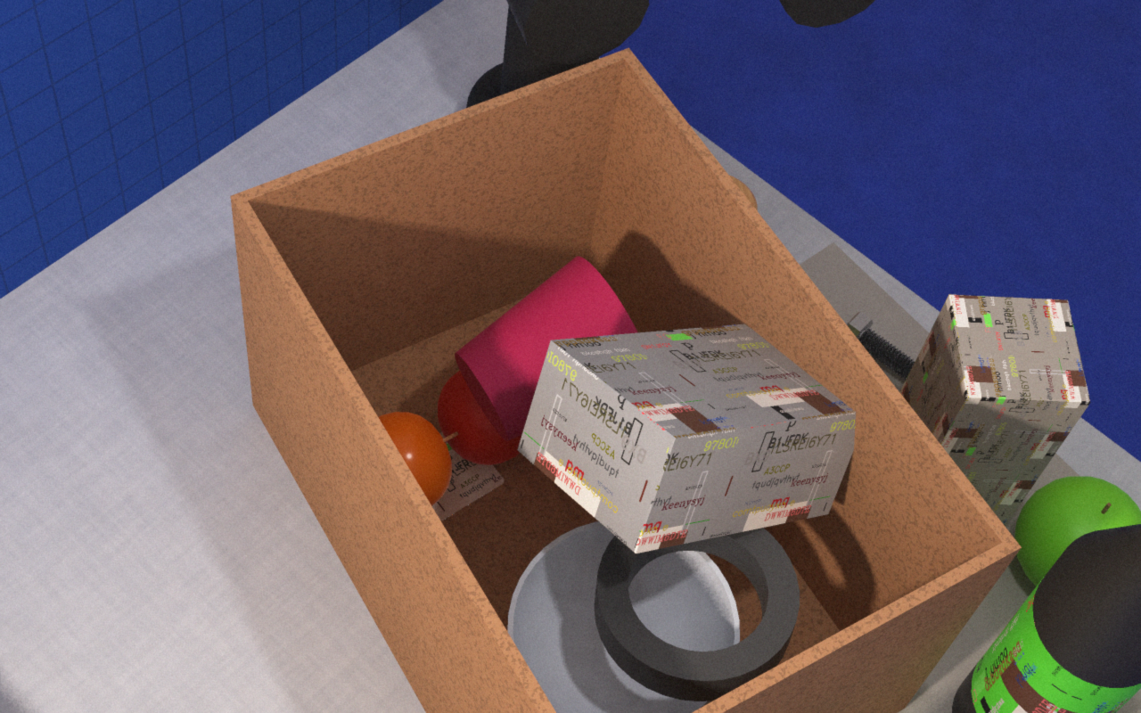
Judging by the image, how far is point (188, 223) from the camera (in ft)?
3.849

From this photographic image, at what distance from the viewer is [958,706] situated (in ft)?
3.332

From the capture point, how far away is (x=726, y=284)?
99.9cm

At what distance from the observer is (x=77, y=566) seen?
102.2 cm

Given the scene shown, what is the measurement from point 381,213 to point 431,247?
66 mm

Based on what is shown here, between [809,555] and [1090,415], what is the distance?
1.076m

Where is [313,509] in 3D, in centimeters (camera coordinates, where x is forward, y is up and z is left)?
(105.4, -9.7, 16.3)

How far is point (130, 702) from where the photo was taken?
3.210ft

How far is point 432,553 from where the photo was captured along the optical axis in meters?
0.828

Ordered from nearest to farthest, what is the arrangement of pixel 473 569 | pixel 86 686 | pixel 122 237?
pixel 86 686
pixel 473 569
pixel 122 237

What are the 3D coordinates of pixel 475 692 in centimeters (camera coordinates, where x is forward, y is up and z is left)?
(86.4, -17.5, 4.9)

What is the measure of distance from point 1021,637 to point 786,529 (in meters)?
0.185

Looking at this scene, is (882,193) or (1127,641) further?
(882,193)

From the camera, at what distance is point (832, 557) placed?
1.017 meters

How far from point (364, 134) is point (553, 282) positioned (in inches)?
11.79

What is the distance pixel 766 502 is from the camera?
91.1 centimetres

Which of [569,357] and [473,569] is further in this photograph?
[473,569]

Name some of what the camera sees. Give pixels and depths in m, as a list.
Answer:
- box [999,390]: 0.930 m
